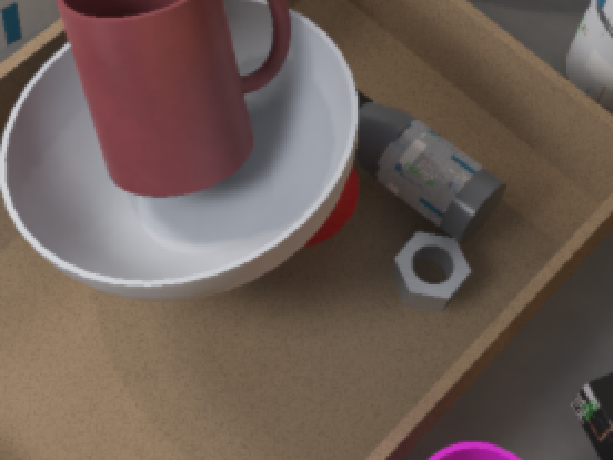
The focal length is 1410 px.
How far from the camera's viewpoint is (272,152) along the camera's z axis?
0.783 meters

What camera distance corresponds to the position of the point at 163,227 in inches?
30.32

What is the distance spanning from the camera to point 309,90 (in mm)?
773

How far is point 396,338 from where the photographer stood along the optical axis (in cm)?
80.6

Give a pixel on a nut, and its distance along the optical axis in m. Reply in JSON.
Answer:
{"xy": [438, 254], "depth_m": 0.819}

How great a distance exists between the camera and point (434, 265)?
828 millimetres

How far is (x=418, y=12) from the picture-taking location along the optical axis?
0.858 meters

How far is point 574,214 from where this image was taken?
2.795ft
